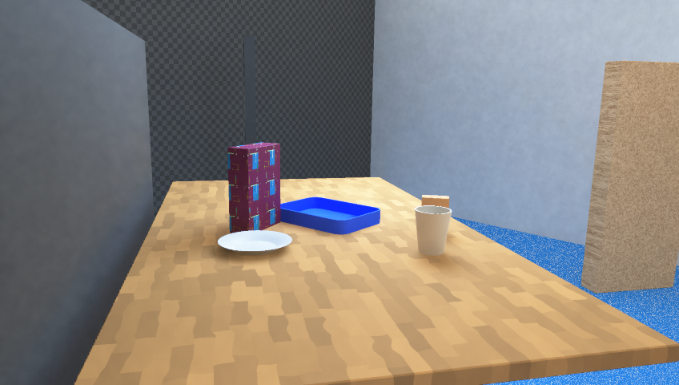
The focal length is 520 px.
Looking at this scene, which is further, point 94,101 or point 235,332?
point 94,101

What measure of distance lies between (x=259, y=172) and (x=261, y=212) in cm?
10.8

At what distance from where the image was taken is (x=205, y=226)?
141.5 cm

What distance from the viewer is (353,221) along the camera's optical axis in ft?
4.52

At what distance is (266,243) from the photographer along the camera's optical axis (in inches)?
49.47

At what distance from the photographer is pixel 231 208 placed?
1340 millimetres

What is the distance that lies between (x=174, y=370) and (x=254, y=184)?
2.257ft

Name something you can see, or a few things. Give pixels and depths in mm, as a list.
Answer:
- box (254,186): 1331 mm
- cup (431,228): 1179 mm
- tray (329,212): 1593 mm
- plate (255,241): 1268 mm

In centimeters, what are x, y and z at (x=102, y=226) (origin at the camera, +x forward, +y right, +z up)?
(119.5, -54.2, -7.8)

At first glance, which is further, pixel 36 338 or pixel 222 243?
pixel 222 243

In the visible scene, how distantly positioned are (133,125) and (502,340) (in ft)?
4.34

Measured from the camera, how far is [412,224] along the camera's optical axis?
146.9 centimetres

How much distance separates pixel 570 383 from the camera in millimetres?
2206

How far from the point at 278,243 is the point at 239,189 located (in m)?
0.18

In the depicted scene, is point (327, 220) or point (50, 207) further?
point (327, 220)

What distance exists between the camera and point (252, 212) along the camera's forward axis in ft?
4.38

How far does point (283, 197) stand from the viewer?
180.9 centimetres

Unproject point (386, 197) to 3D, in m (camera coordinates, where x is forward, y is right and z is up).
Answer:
(1.838, 0.165, -0.018)
